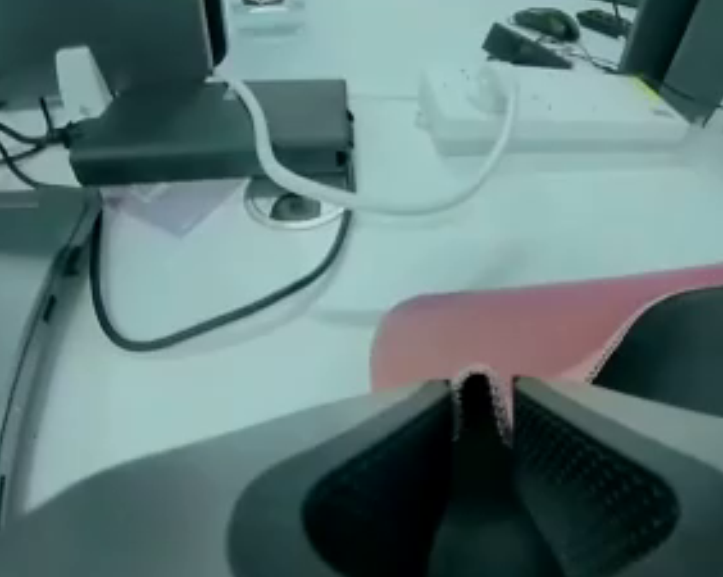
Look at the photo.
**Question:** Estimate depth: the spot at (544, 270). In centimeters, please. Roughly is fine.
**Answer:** Roughly 19 centimeters.

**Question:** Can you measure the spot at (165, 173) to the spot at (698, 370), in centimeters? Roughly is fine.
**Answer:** Roughly 32 centimeters.

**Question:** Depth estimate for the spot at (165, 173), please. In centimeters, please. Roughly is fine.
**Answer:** Roughly 23 centimeters.

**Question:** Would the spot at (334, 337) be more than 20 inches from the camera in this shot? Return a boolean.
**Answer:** False

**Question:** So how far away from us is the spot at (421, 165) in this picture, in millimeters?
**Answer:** Roughly 247 millimeters.

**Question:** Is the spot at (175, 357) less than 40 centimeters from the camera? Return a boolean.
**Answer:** True

